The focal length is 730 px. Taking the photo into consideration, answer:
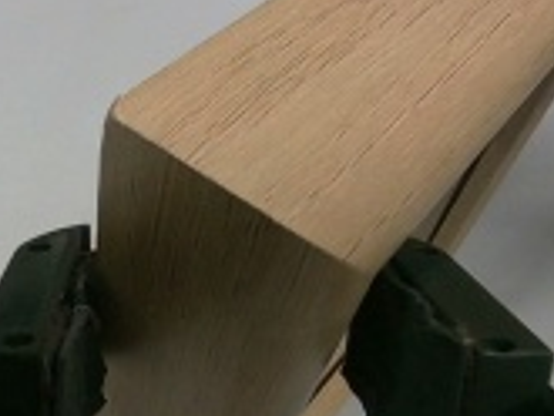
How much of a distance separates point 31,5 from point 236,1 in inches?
3.36

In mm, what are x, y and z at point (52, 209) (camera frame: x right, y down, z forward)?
(-70, 0, 219)

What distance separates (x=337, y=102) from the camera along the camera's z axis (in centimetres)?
8.5

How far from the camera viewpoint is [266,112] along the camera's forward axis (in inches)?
3.22

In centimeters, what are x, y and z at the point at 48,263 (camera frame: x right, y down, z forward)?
(-2.8, 0.7, 8.7)

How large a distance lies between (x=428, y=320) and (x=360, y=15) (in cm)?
4.1

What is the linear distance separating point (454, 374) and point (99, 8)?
0.257m

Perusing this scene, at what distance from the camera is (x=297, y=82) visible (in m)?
0.086

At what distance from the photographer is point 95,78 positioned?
0.868 feet

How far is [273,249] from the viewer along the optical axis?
0.074 meters

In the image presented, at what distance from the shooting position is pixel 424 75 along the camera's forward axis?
0.303 feet

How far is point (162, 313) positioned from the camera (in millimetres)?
88

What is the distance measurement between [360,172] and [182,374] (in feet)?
0.113

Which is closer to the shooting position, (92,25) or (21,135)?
(21,135)

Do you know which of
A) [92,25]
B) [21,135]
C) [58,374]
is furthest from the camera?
[92,25]

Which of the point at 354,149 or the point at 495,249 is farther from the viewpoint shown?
the point at 495,249

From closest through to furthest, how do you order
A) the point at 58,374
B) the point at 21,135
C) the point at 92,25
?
the point at 58,374, the point at 21,135, the point at 92,25

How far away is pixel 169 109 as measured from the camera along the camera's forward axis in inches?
3.10

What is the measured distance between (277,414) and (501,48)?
0.055m

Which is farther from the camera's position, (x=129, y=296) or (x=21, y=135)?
(x=21, y=135)

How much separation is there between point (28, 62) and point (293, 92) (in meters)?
0.205

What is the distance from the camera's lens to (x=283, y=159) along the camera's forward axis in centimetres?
7.8

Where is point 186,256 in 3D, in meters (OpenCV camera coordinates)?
(-0.010, 0.005, 0.081)
